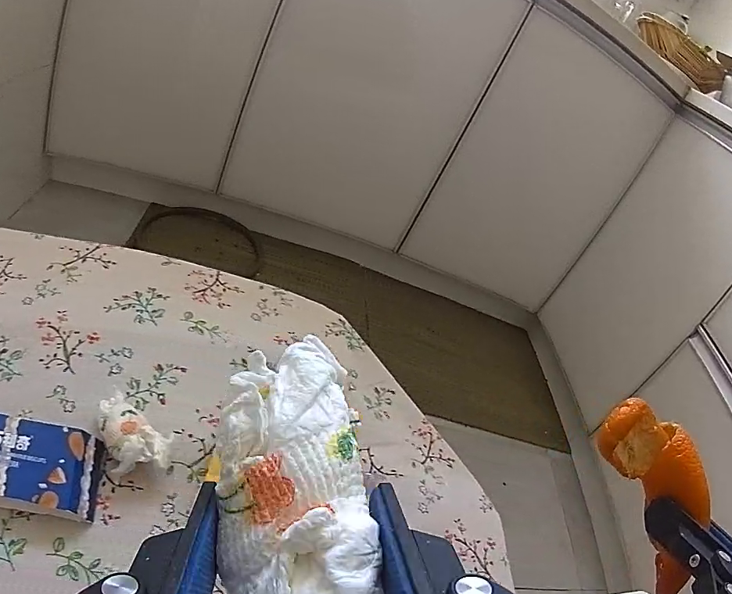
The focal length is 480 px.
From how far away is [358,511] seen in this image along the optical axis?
9.7 cm

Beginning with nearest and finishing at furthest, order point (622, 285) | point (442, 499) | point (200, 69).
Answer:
point (442, 499) → point (200, 69) → point (622, 285)

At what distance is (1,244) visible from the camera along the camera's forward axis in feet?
1.166

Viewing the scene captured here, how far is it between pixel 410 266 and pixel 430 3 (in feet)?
1.918

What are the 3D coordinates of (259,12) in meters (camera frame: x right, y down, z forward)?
(-0.165, -0.513, 0.735)

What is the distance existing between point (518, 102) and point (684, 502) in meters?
0.855

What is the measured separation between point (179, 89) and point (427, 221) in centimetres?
56.7

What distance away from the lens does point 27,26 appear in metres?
0.574

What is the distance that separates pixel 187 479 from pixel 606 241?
3.334 ft

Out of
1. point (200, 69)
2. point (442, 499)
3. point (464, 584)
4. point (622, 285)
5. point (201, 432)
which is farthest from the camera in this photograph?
point (622, 285)

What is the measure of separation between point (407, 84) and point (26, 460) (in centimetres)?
83.9

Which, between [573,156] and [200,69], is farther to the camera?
[573,156]

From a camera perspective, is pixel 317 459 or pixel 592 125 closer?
pixel 317 459

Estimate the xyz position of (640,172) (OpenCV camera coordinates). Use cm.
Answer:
(62.2, -30.4, 94.3)

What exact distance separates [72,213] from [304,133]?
0.500m

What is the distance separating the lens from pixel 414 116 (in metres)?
0.878

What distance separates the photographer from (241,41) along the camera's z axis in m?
0.765

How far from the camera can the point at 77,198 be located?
0.900m

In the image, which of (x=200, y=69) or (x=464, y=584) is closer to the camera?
(x=464, y=584)

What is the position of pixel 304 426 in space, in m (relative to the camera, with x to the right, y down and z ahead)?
(-0.013, 0.029, 0.104)

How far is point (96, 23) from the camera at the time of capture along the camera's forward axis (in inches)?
27.41

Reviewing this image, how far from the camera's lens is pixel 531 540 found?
2.352 ft

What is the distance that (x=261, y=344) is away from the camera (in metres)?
0.401
